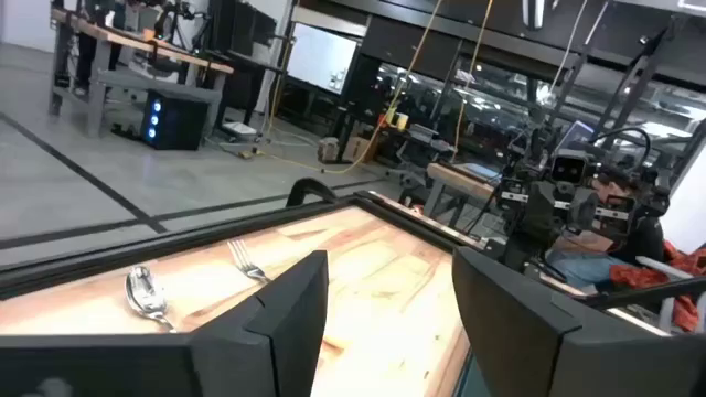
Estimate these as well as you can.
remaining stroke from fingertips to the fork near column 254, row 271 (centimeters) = 29.5
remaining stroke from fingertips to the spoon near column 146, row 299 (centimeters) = 18.5
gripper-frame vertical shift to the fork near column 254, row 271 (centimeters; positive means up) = -18.0
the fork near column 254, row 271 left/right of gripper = left
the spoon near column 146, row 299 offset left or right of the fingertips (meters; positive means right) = -0.209
